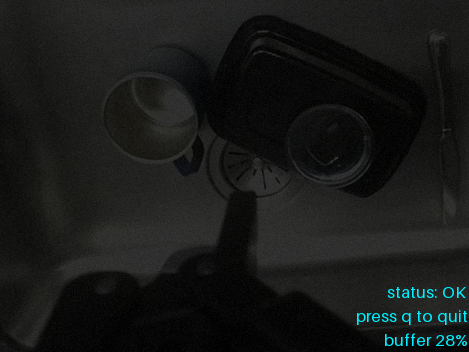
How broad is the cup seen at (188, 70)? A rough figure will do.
It measures about 10 centimetres.
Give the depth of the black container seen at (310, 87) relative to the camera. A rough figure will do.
It's about 55 centimetres away.
